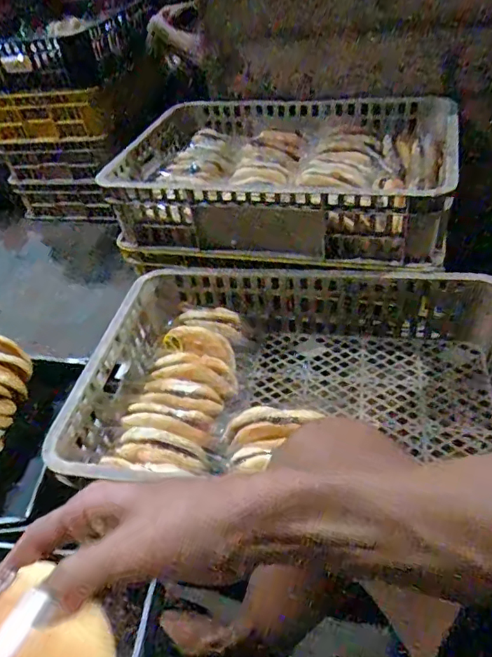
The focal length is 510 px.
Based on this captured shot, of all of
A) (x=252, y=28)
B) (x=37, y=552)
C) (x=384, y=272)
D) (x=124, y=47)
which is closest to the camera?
(x=37, y=552)

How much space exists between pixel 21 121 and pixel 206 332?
3.478 ft

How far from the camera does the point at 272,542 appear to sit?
26.9 cm

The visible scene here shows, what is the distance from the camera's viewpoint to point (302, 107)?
3.653ft

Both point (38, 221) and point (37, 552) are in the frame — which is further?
point (38, 221)

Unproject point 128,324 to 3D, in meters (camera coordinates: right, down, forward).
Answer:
(-0.204, -0.007, 0.884)

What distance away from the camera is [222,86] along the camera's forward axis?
1.271 m

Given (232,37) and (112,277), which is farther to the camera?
(112,277)

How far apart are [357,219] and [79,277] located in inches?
47.22

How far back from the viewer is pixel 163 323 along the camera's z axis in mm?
911

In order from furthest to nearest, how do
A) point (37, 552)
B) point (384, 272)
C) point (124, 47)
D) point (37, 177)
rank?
point (37, 177) > point (124, 47) > point (384, 272) > point (37, 552)

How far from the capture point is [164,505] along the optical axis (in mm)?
261

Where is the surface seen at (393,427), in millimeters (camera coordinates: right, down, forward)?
(227, 152, 787)

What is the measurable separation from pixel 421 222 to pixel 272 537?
0.693 meters

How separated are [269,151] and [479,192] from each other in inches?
17.67

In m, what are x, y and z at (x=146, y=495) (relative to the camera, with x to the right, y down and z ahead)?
(-0.052, 0.087, 0.265)

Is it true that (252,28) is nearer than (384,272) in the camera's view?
No

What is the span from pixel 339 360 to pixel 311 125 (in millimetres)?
543

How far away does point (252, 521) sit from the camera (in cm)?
26.5

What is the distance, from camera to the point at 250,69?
3.721 ft

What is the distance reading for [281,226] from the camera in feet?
2.902

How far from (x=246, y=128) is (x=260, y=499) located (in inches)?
40.98

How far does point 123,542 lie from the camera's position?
249 mm
